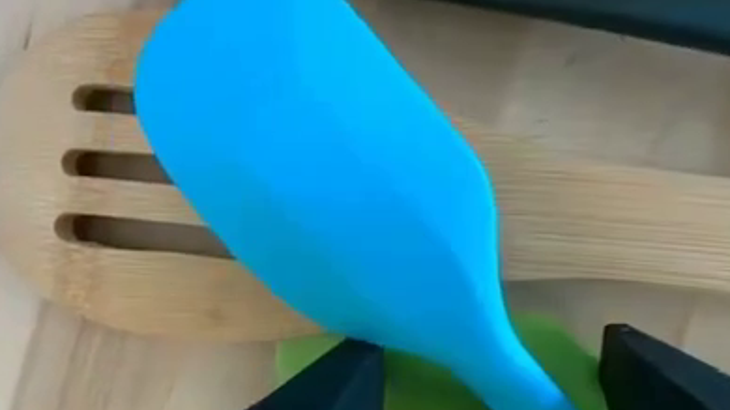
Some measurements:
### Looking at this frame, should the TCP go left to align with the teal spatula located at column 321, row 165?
Yes

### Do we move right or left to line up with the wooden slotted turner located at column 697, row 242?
Right

